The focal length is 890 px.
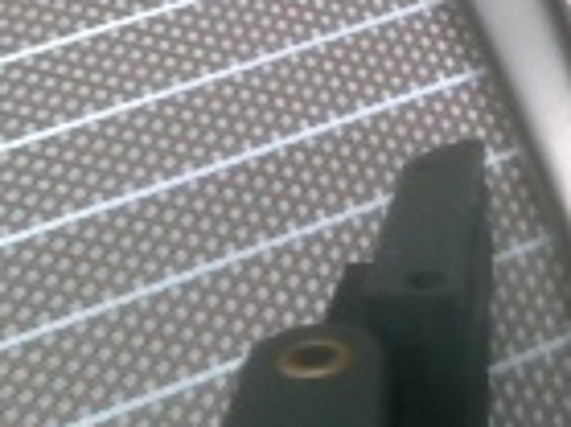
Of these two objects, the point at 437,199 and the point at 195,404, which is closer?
the point at 437,199

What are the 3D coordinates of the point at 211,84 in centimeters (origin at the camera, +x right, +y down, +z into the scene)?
(-0.9, -1.8, 12.5)

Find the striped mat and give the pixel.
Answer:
(47,39)

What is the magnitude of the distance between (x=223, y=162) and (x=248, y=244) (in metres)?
0.012

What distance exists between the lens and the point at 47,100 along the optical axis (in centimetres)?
12.8

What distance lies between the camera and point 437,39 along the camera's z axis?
121mm

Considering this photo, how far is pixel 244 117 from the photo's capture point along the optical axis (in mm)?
123

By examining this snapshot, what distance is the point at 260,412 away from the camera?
0.068 metres

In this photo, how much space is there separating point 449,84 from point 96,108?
0.047m

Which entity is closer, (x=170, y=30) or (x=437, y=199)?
(x=437, y=199)

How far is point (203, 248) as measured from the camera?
11.8 centimetres

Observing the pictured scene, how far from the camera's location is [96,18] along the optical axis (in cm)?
13.1

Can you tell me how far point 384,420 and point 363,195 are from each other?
5.4cm

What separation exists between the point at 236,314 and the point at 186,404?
12 millimetres

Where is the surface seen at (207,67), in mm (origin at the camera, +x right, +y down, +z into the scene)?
(-10, -20, 126)

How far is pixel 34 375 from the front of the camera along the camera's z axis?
0.117 meters

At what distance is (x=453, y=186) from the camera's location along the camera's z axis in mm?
88

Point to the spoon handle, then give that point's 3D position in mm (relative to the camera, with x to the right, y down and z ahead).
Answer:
(536, 39), at (33, -23, 114)
